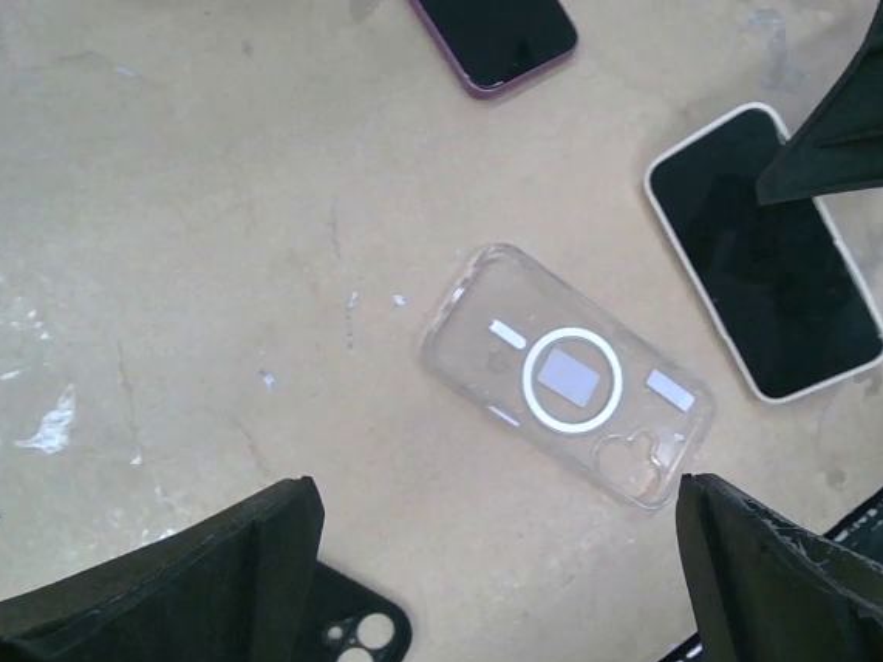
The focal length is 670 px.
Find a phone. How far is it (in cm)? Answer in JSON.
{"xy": [764, 255], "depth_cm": 37.3}
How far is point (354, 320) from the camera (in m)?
0.32
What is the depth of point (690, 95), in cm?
37.8
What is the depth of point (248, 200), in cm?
30.5
